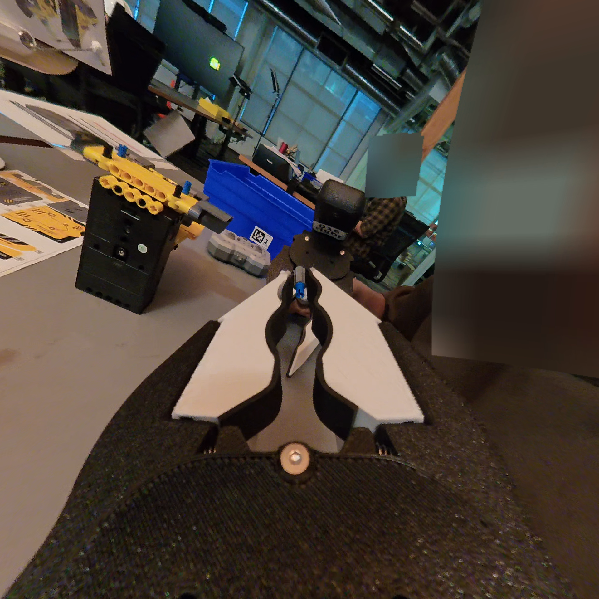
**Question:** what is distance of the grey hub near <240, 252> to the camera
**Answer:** Roughly 39.4 centimeters.

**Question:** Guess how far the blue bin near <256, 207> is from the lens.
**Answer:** I'd say 46.5 centimeters.

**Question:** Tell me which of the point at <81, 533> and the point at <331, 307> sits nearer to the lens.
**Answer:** Should be the point at <81, 533>.

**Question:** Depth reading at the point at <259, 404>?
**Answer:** The depth is 6.8 centimeters.

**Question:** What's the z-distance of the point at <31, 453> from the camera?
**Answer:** The depth is 13.3 centimeters.

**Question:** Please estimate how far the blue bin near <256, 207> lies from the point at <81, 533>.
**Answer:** I get 47.2 centimeters.

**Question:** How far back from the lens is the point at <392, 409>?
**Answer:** Looks like 6.6 centimeters.

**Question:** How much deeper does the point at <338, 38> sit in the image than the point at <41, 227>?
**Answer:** My estimate is 430.9 centimeters.

